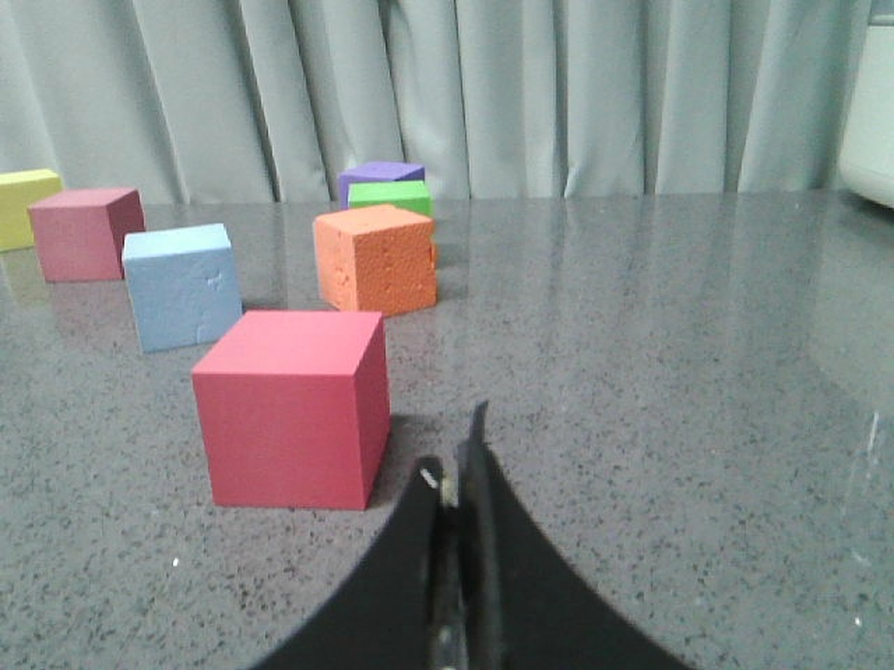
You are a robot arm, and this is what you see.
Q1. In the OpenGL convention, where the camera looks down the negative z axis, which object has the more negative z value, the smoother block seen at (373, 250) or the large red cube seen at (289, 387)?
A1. The smoother block.

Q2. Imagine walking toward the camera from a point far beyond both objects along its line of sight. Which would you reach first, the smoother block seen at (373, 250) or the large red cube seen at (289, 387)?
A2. The smoother block.

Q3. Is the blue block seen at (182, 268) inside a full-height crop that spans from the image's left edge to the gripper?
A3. Yes.

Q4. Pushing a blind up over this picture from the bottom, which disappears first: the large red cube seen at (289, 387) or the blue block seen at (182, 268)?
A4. The large red cube.

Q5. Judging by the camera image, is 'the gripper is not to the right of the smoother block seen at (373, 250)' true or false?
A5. False.

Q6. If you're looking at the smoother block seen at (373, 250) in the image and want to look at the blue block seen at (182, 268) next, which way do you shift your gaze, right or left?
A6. Left.

